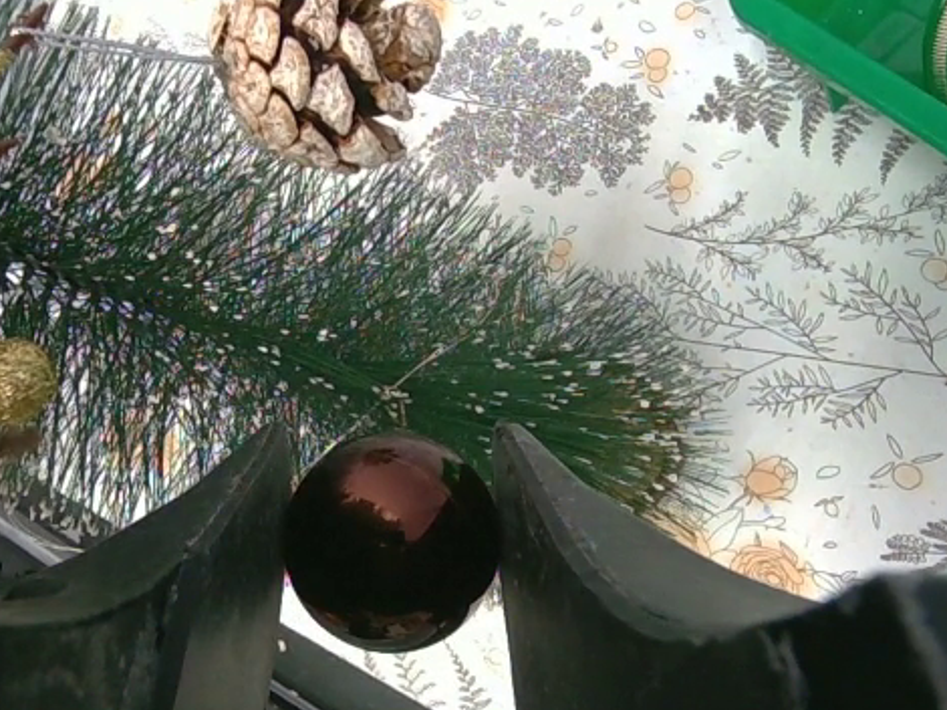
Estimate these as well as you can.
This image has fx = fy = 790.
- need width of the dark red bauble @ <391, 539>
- 2.4 centimeters
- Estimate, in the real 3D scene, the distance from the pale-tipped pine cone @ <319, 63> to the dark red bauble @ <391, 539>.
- 7.9 centimeters
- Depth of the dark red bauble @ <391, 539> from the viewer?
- 11.7 centimeters
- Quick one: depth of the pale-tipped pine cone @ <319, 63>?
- 13.3 centimeters
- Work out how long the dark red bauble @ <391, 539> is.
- 3.4 centimeters
